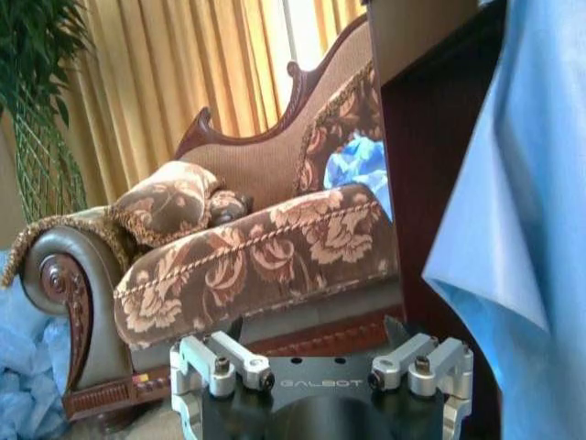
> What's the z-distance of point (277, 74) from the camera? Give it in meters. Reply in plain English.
Looks like 2.42 meters.
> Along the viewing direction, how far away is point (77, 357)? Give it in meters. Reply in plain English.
It's 1.03 meters away.
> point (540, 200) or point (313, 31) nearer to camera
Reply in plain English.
Point (540, 200).
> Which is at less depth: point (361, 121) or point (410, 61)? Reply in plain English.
The nearer one is point (410, 61).
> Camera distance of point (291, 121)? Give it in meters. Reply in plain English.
It's roughly 1.86 meters from the lens.
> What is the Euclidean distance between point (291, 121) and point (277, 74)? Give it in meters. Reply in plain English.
approx 0.71 meters
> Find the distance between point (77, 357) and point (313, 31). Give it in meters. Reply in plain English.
Estimated: 2.21 meters.
